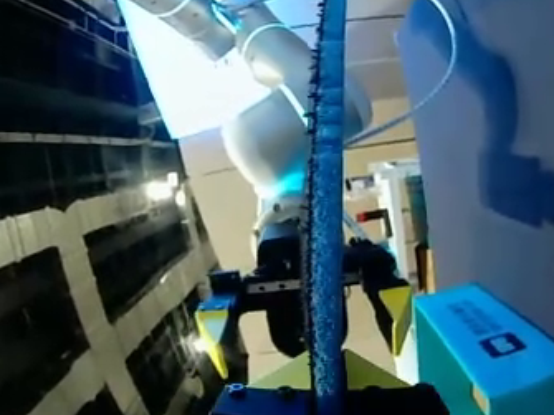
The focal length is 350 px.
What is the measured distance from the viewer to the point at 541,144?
0.340m

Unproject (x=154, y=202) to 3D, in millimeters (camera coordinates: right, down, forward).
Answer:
(-2093, -92, 5715)

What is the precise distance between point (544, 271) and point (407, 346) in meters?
1.631

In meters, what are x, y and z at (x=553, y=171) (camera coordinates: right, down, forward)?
(0.329, -0.048, 0.324)

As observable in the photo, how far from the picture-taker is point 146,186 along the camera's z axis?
5553mm

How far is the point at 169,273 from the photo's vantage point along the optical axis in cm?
578.6

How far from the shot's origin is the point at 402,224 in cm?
172.8

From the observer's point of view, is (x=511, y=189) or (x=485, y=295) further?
(x=485, y=295)

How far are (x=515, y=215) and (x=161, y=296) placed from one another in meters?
5.690

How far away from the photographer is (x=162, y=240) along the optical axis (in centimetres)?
577.7

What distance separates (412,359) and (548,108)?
1.778 metres

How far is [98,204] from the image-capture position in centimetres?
449.2

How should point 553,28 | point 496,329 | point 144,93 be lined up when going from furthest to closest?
1. point 144,93
2. point 496,329
3. point 553,28

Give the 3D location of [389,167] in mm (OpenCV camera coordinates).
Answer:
(590, -213, 1775)

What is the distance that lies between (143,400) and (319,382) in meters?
5.511

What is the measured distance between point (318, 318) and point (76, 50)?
558.9 centimetres

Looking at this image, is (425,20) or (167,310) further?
(167,310)

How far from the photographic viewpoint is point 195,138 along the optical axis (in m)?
2.164

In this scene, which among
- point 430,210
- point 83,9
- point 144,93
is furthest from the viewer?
point 144,93

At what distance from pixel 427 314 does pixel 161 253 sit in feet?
18.399

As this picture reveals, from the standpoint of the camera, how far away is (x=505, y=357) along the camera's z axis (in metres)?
0.348

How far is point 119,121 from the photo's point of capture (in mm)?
5017

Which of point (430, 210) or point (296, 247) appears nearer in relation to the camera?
point (296, 247)
